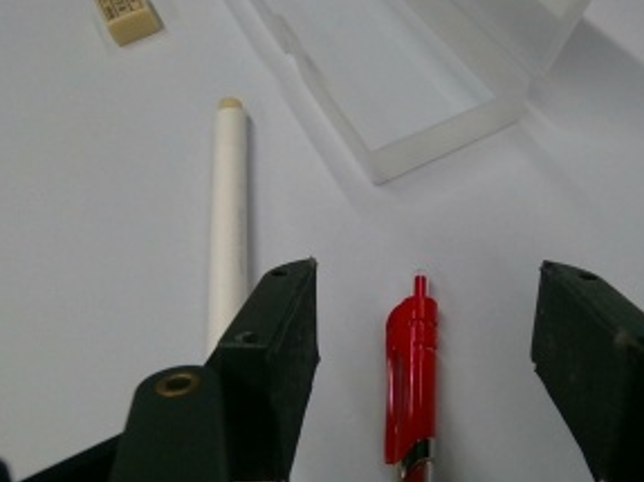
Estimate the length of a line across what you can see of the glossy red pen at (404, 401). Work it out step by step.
Real size ≈ 1.4 cm
Opposite edges: (387, 401), (434, 402)
Size in pixels = sqrt((434 - 387)^2 + (402 - 401)^2) = 47 px
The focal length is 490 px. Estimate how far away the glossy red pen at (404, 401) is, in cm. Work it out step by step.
Distance from the camera = focal length * real size / size in pixels = 490 * 1.4 / 47 = 14.6 cm
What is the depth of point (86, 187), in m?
0.20
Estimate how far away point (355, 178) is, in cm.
19.2
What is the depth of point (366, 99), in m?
0.21
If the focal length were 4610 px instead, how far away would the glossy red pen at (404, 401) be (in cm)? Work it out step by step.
Distance from the camera = focal length * real size / size in pixels = 4610 * 1.4 / 47 = 137.3 cm
